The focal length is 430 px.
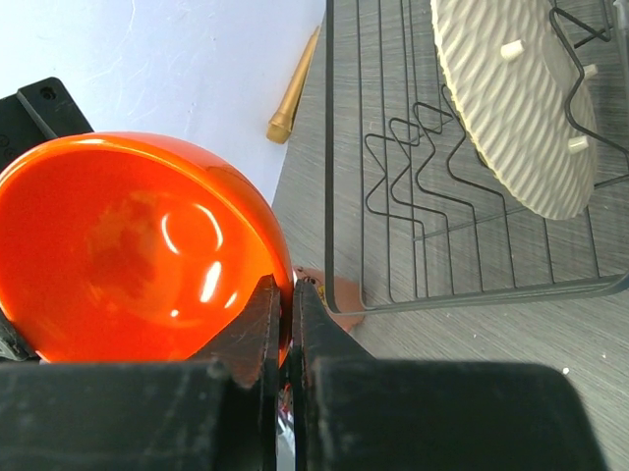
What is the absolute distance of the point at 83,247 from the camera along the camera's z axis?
164mm

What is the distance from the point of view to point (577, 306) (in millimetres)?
312

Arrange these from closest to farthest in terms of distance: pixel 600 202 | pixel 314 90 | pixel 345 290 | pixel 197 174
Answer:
pixel 197 174 < pixel 600 202 < pixel 345 290 < pixel 314 90

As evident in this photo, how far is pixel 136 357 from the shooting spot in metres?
0.170

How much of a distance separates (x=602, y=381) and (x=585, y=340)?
2.8 centimetres

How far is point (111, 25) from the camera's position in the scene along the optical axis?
671mm

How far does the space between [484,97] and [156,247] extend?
0.544 feet

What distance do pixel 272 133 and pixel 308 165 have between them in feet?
0.532

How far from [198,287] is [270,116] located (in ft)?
2.358

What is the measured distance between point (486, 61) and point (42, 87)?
218 mm

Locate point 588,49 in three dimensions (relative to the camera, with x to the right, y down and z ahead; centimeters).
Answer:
(20.9, -14.3, 33.2)

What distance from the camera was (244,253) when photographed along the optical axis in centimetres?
15.8

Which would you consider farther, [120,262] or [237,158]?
[237,158]

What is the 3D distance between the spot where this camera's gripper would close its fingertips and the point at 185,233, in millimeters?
48

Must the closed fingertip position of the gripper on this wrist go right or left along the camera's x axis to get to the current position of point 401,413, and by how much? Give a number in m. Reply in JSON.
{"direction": "right", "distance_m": 0.016}

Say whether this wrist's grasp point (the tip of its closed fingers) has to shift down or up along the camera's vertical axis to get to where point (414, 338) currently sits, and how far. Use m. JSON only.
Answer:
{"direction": "down", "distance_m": 0.089}

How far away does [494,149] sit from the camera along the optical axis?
0.209 metres

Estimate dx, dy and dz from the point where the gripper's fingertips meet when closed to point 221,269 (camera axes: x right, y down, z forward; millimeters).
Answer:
(-27, -4, 16)

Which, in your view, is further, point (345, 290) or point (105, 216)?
point (345, 290)

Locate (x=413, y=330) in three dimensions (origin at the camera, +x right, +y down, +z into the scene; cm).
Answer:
(10.3, 9.9, 44.9)

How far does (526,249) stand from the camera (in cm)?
35.2

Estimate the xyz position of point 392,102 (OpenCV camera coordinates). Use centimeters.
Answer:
(9.6, -16.5, 53.2)

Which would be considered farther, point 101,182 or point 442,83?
point 442,83

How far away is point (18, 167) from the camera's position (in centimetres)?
12.7

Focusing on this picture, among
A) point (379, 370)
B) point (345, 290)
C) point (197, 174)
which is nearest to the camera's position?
point (379, 370)

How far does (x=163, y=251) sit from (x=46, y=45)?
665 millimetres

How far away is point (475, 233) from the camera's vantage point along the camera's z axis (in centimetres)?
37.0
